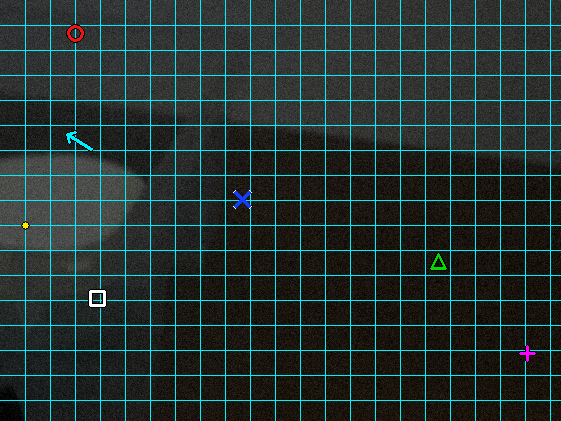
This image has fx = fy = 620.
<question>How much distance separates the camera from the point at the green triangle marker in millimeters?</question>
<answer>444 mm</answer>
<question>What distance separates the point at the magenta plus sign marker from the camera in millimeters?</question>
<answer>366 mm</answer>
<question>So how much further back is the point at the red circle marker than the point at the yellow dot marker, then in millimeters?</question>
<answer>65 mm</answer>
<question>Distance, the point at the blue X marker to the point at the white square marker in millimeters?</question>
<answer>288 mm</answer>
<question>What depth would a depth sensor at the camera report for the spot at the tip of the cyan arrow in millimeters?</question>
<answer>459 mm</answer>
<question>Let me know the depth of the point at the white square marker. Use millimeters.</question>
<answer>216 mm</answer>
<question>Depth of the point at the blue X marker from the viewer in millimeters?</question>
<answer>499 mm</answer>
